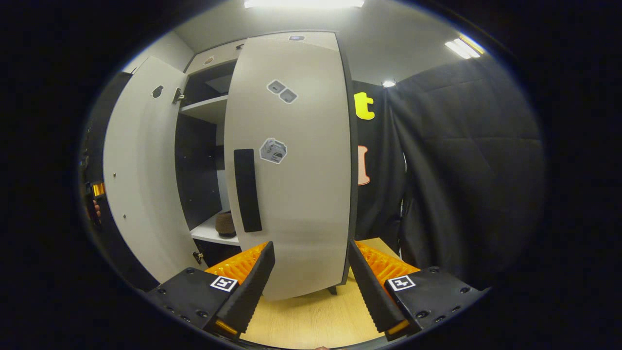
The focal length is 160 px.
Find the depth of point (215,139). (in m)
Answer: That's 0.592m.
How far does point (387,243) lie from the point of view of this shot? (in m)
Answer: Its depth is about 1.000m.
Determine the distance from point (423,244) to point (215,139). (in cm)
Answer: approx 137.2cm
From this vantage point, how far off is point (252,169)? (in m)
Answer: Approximately 0.231m.
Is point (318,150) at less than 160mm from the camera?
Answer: no
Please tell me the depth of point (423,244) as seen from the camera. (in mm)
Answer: I'd estimate 728mm.
